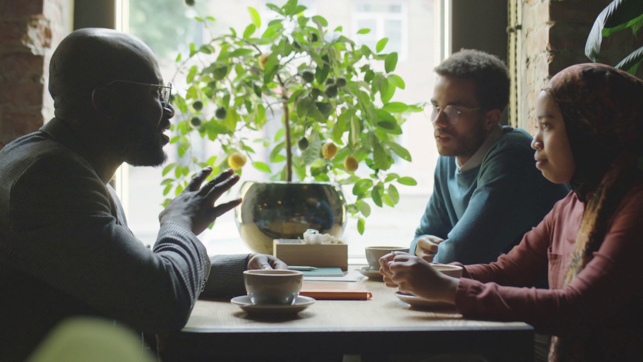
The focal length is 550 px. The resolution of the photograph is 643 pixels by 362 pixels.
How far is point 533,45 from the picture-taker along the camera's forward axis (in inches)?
78.3

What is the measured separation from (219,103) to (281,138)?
27cm

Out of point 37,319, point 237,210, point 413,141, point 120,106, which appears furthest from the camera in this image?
point 413,141

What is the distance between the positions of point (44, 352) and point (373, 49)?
5.58 feet

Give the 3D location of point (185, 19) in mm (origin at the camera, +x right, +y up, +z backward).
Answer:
(-563, 667, -2281)

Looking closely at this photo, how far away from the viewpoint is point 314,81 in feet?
6.54

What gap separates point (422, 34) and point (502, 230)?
112 cm

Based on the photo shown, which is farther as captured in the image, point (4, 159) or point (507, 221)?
point (507, 221)

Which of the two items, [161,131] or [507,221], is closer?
[161,131]

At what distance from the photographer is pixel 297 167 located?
205 cm

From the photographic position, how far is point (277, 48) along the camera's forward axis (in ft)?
6.12

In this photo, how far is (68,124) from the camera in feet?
3.83

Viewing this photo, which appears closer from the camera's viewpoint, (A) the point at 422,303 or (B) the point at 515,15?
(A) the point at 422,303

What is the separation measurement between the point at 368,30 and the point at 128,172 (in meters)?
1.12

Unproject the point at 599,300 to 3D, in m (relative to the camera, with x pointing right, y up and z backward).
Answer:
(0.49, -0.21, -0.98)

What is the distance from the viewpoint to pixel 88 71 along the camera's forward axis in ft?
3.81

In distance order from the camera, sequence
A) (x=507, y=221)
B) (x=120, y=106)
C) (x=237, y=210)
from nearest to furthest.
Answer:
1. (x=120, y=106)
2. (x=507, y=221)
3. (x=237, y=210)

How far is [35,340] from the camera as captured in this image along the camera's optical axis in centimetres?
96

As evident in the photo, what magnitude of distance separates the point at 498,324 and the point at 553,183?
880mm

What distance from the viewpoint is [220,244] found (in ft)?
7.50

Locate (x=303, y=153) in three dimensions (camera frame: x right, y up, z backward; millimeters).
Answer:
(-64, 100, -1980)

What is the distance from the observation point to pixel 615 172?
1108mm

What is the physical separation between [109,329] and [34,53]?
1222 millimetres
